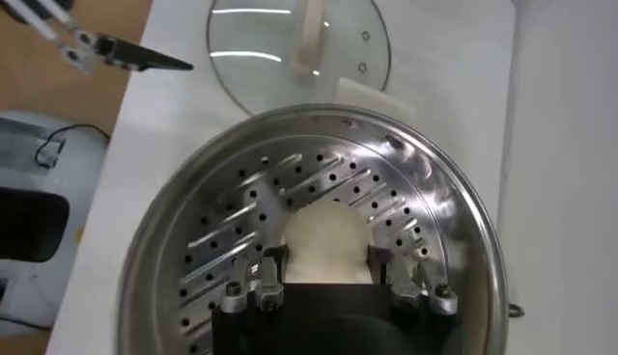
Distance between the baozi near 328,236 and the spot at pixel 460,49 please
A rough figure will do. Around 48 cm
How far from the camera would you say the baozi near 328,236 is? A rough figure will do. Around 23 cm
Let me know whether the spot at pixel 311,65 is farther from the camera than 70 cm. Write 1 for yes and 0 for no. 0
What is the Euclidean distance between the spot at pixel 234,50 and the spot at pixel 106,137? A rough figure will do. Around 71 cm
In this picture, how far from the camera is the spot at pixel 106,137? A rough figure will do. Around 95 cm
